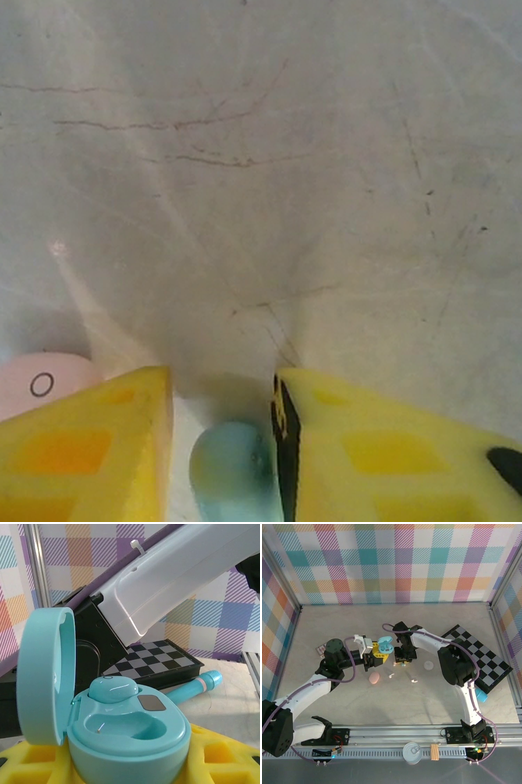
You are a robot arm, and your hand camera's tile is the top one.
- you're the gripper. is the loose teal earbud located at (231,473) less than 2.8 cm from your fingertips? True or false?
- True.
